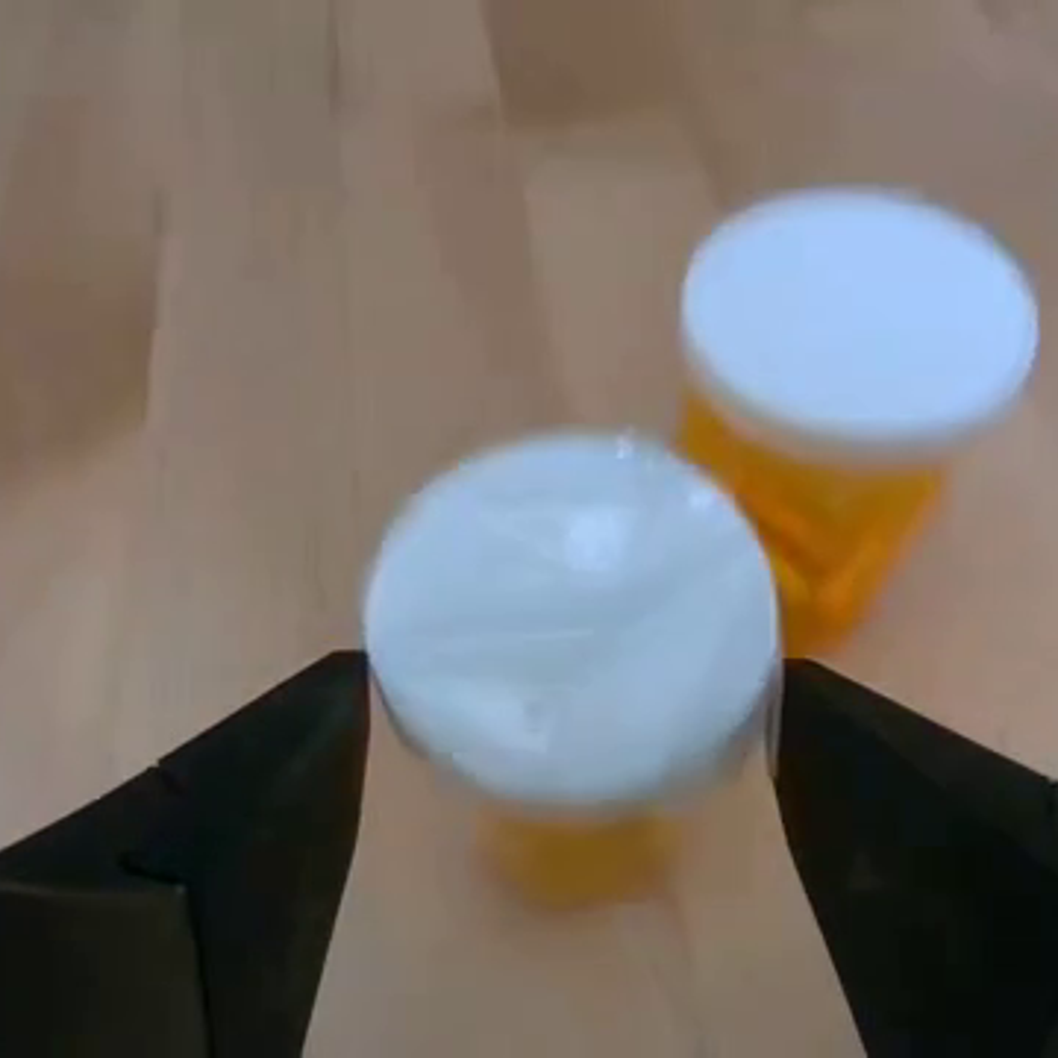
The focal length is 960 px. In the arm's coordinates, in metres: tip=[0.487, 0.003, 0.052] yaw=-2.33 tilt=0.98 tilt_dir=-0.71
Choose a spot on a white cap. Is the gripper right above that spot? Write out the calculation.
White cap: at (571, 598)
Going straight down, the gripper lands at: (572, 704)
Offset right in the picture ≈ 0.000 m
Offset up in the picture ≈ 0.004 m
Picture right, in the arm's axes = (cos(yaw), sin(yaw)) = (cos(-2.33), sin(-2.33)) = (-0.688, -0.725)
Picture up, in the arm's axes = (-sin(yaw), cos(yaw)) = (0.725, -0.688)
Move = offset right · picture right + offset up · picture up = 0.000 · (-0.688, -0.725) + 0.004 · (0.725, -0.688) = (0.003, -0.003) m
New position = tip + move = (0.487, 0.003) + (0.003, -0.003) = (0.490, 0.000) m
Length of the move = √(0.003² + (-0.003)²) = 0.004 m
Lined up (within 0.02 m)? 0.004 < 0.02, so yes
